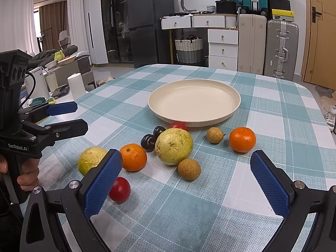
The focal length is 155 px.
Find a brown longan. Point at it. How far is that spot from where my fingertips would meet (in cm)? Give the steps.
Where the fingertips would meet: pixel (187, 152), depth ~ 12.9 cm
Brown longan: pixel (189, 169), depth ~ 18.8 cm
Ahead = object depth - fingertip depth = 18.8 - 12.9 = 5.9 cm
Right of the fingertips ~ 0.2 cm
Down from the fingertips ~ 4.0 cm
Total distance = sqrt(ahead**2 + right**2 + down**2) = sqrt(5.9**2 + 0.2**2 + 4.0**2) = 7.1 cm
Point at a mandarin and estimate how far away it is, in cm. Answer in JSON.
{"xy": [242, 139], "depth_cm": 22.1}
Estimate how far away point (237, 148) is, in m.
0.225
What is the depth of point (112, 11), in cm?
229.4
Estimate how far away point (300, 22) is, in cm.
140.4
